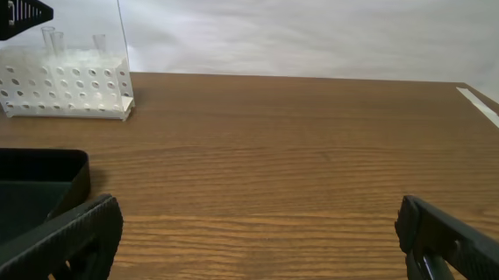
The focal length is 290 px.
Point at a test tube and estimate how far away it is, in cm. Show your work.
Pixel: (58, 35)
Edges: (57, 31), (57, 56)
Apparent size = 56 - 31 = 25 px
Physical size ≈ 3.6 cm
Depth = focal length × physical size / apparent size = 290 × 3.6 / 25 = 41.8 cm
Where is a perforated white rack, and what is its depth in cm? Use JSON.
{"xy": [75, 87], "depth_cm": 42.6}
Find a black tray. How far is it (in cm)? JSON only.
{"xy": [34, 179], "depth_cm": 32.9}
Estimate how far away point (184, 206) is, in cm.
31.7
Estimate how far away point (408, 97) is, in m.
0.598
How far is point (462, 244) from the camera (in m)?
0.069
